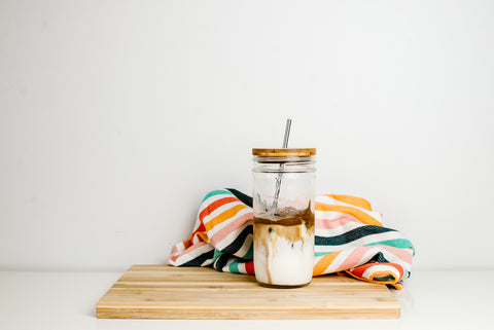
Input: Any idea how far the striped cloth @ (333, 239) is from the metal straw @ (281, 168)? In m, please.
Output: around 0.170 meters
Input: What's the camera depth reading for the wooden lid @ (284, 152)? In m, please.
Output: around 1.027 meters
Input: Compute the norm of the vector from the glass jar @ (283, 216) to the wooden lid @ (284, 152). In m, please.
Output: around 0.086 meters
Input: the depth at the spot at (48, 220)? In m, please.
Output: around 1.239 meters
Input: How far back from the lens is the spot at (131, 95)? In m, please.
Output: around 1.230 meters
